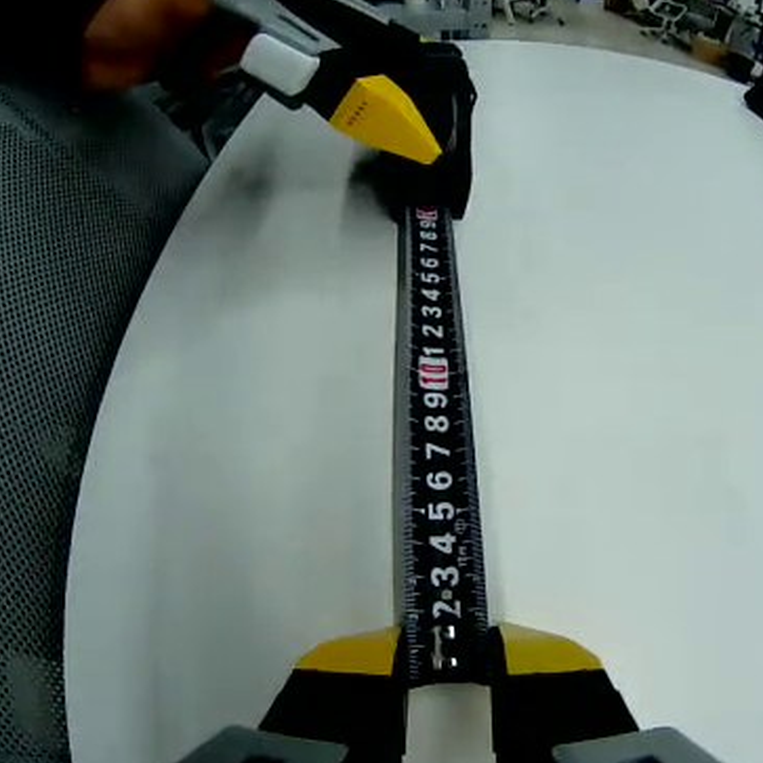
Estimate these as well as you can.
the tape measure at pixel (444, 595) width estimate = 0.024 m
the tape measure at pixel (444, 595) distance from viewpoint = 0.117 m
